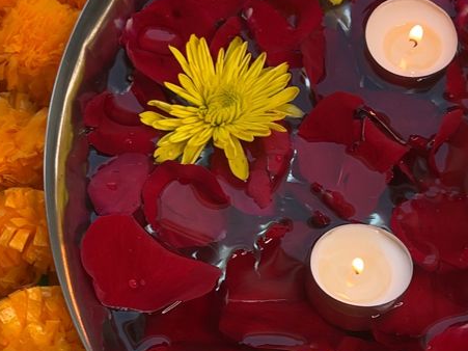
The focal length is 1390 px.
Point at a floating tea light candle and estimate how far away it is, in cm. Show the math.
Pixel: (358, 274)
Edge pixels: (321, 314), (393, 234)
Size in the image = √((393 − 321)² + (314 − 234)²) = 108 px
Actual size ≈ 4.0 cm
Distance = focal length × actual size ÷ size in the image = 1390 × 4.0 ÷ 108 = 51.5 cm
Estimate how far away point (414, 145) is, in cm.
53.9
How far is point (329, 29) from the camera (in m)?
0.564
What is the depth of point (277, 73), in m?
0.534
